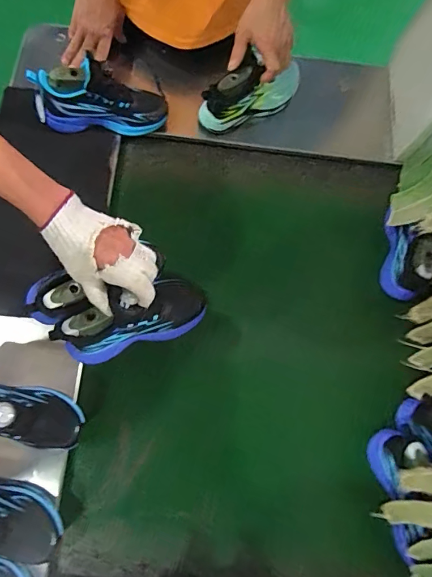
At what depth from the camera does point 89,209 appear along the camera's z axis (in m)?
0.499

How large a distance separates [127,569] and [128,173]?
70.8cm

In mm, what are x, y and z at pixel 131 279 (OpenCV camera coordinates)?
(-105, -11, 492)

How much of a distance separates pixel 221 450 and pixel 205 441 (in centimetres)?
3.3

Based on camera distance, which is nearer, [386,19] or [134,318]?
[134,318]

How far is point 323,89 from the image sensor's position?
93.9 cm

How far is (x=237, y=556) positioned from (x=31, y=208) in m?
0.588

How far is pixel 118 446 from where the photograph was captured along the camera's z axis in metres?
0.692

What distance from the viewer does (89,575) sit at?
1.986 ft

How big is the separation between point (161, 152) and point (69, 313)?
0.446 meters

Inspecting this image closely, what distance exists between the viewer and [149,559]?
0.634 metres

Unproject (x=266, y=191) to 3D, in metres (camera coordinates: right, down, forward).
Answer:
(0.097, -0.202, 0.894)

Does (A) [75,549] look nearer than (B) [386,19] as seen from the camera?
Yes

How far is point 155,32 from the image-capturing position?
777mm

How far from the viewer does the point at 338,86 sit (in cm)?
92.3

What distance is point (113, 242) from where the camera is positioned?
1.594 ft

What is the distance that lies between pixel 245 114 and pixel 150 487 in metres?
0.689

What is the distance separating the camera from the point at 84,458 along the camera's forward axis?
0.657m

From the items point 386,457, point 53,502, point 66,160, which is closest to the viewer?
point 53,502

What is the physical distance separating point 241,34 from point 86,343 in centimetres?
57.8

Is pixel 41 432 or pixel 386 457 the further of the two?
pixel 386 457

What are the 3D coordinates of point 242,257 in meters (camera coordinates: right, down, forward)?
(0.048, -0.071, 0.954)

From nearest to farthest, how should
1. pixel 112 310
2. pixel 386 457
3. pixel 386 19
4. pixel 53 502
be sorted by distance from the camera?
pixel 112 310 → pixel 53 502 → pixel 386 457 → pixel 386 19
